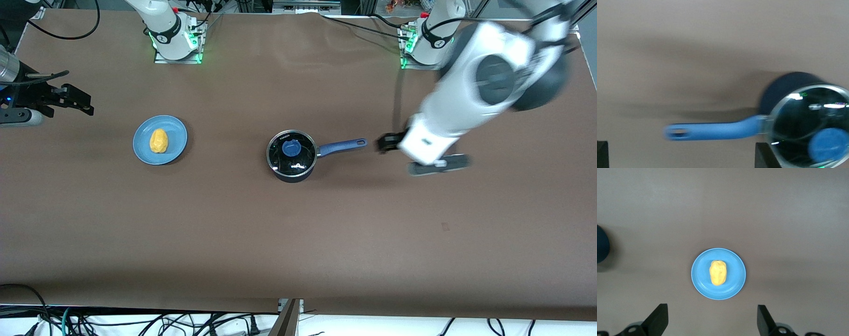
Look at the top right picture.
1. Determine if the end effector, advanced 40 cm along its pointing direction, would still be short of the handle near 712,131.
no
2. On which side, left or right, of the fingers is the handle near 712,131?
From what I can see, right.
